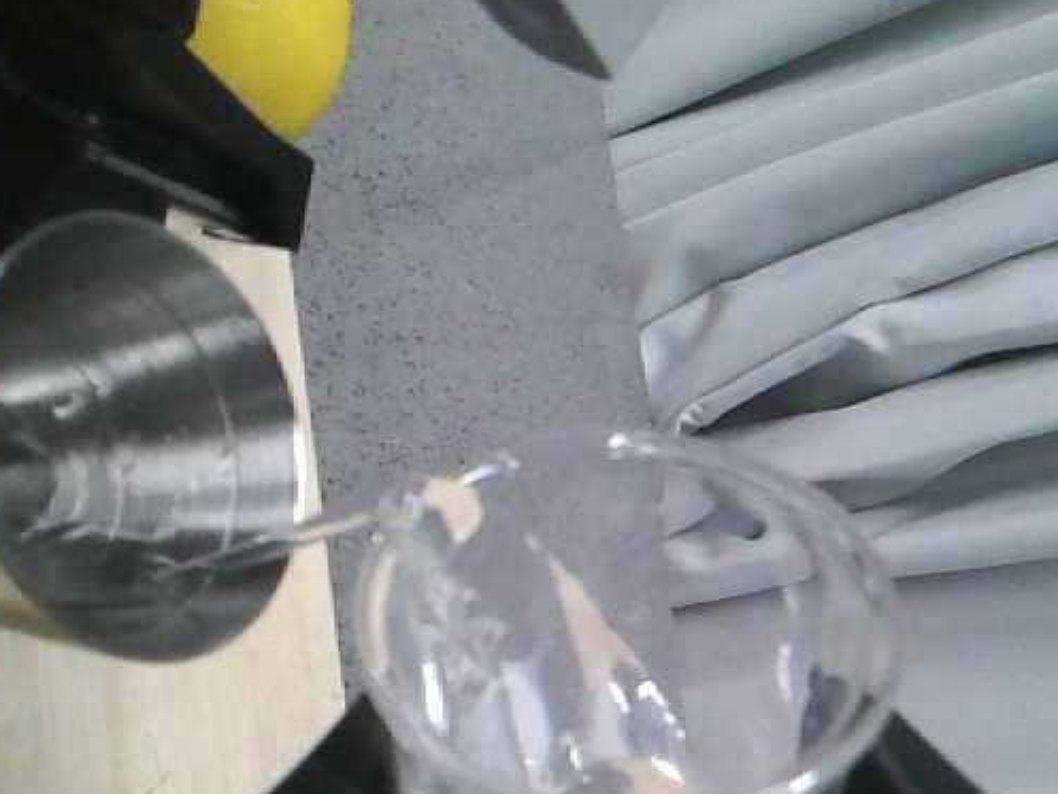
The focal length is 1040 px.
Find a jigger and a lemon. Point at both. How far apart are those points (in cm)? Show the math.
Jigger: pixel (118, 435), depth: about 12.6 cm
Lemon: pixel (273, 41), depth: about 24.5 cm
Offset across the image: about 9.9 cm
Depth offset = 24.5 - 12.6 = 11.9 cm
Distance = sqrt(offset across the image^2 + depth offset^2) = sqrt(9.9^2 + 11.9^2) = 15.5 cm
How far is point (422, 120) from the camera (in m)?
0.441
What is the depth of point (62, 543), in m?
0.124
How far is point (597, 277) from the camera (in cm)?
57.8
